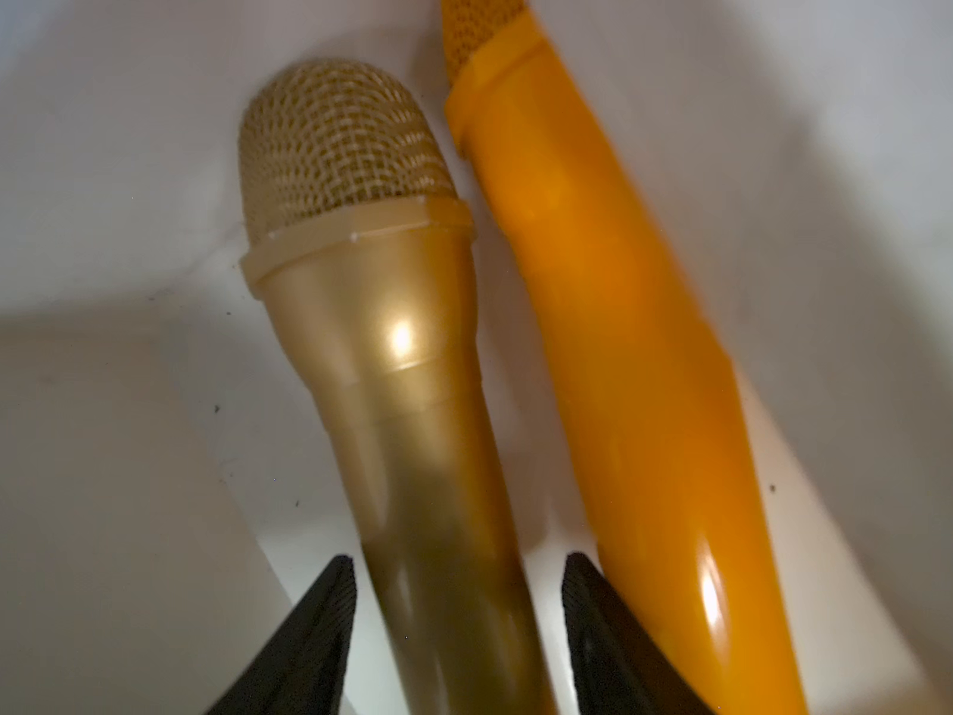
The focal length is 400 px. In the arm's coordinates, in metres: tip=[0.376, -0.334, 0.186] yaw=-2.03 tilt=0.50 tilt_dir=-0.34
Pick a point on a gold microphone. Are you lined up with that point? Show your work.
Gold microphone: pixel (357, 264)
Going straight down, the gripper lands at: (462, 575)
Gap right in the image: about -0.017 m
Gap up in the image: about 0.063 m
Image right, in the arm's axes = (cos(yaw), sin(yaw)) = (cos(-2.03), sin(-2.03)) = (-0.443, -0.896)
Image up, in the arm's axes = (-sin(yaw), cos(yaw)) = (0.896, -0.443)
Move = gap right * image right + gap up * image up = -0.017 * (-0.443, -0.896) + 0.063 * (0.896, -0.443) = (0.064, -0.013) m
Goal = tip + move = (0.376, -0.334) + (0.064, -0.013) = (0.440, -0.347) m
Length of the move = sqrt(0.064^2 + (-0.013)^2) = 0.065 m
Lined up (within 0.02 m)? 0.065 >= 0.02, so no
